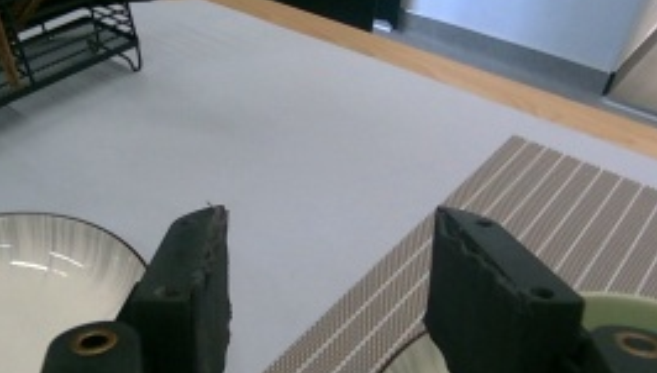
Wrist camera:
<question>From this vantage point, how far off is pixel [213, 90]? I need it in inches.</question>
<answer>About 17.5 in from the camera.</answer>
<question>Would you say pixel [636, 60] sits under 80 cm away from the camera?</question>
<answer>no</answer>
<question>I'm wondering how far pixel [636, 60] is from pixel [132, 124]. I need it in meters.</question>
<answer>It's about 1.888 m.</answer>
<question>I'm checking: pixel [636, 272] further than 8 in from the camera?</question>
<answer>yes</answer>
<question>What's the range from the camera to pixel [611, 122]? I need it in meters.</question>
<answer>It's about 0.465 m away.</answer>
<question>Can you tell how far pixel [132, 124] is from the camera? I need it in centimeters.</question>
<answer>It's 40.3 cm away.</answer>
